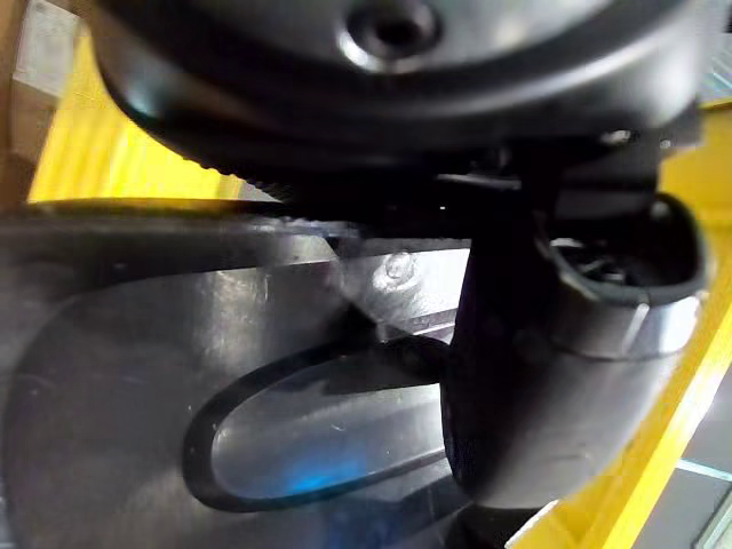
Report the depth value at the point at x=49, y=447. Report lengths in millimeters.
Approximately 71 millimeters.
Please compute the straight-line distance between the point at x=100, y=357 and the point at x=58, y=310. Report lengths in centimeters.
I'd say 1.4 centimeters.
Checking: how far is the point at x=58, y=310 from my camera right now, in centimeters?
The point at x=58, y=310 sits about 6.2 centimeters away.
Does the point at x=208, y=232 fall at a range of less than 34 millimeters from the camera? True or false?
False.
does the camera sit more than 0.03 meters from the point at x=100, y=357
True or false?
True.
